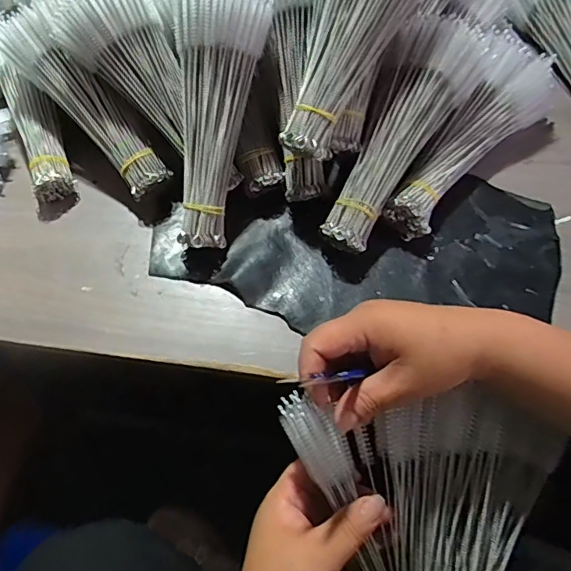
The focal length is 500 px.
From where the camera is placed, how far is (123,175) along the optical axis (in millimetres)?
491

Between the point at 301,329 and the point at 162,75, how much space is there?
275 mm

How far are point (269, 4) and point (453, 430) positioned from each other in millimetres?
387

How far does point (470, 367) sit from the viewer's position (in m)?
0.342

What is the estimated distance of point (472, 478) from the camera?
0.395 metres

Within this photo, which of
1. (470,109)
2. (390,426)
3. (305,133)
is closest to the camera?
(390,426)

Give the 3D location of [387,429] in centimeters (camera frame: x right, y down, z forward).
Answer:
(6.9, 9.7, 37.0)

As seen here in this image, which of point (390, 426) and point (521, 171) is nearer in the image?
point (390, 426)

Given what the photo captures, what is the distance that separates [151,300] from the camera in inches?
18.38

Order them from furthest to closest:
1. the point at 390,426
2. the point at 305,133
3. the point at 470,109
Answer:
the point at 470,109
the point at 305,133
the point at 390,426

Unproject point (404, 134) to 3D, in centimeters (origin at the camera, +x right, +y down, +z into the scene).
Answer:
(10.8, -14.0, 46.0)

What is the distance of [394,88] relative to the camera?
465mm

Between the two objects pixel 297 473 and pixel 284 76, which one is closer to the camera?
pixel 297 473

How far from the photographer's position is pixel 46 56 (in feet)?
1.538

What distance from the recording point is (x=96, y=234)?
1.638 ft

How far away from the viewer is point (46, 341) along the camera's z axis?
0.444 meters

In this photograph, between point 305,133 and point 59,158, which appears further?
point 59,158

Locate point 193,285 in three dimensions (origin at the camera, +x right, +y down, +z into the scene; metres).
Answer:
(-0.089, -0.001, 0.473)

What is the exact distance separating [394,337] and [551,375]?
0.326ft

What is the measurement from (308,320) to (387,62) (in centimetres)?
25.2

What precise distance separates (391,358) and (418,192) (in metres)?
0.194

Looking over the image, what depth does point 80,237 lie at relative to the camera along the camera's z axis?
1.632ft

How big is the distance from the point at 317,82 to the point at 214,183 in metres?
0.131
